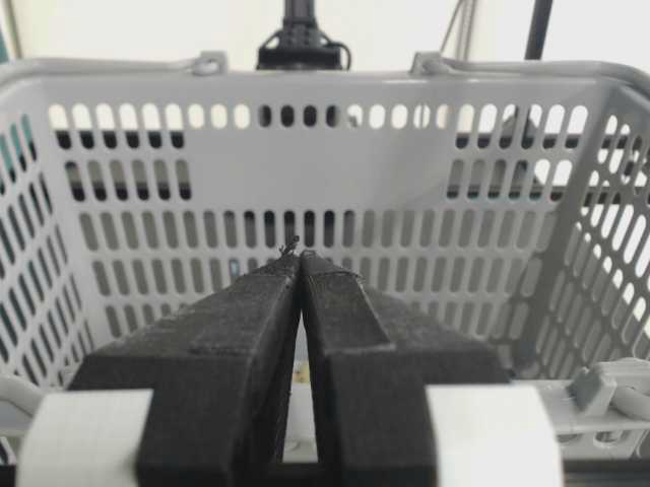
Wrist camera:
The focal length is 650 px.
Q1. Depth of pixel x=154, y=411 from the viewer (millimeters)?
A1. The z-distance from the camera to pixel x=154, y=411 is 74 millimeters.

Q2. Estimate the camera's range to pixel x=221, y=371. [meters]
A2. In camera coordinates, pixel x=221, y=371 has a depth of 0.079 meters.

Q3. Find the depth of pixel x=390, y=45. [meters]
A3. Measured from the camera, pixel x=390, y=45 is 1.080 meters away.

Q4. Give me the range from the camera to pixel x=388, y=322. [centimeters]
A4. The depth of pixel x=388, y=322 is 10.0 centimeters.

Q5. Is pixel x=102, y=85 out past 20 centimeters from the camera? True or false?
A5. true

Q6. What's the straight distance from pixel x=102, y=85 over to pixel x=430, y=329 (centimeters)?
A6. The Euclidean distance from pixel x=102, y=85 to pixel x=430, y=329 measures 33.6 centimeters.

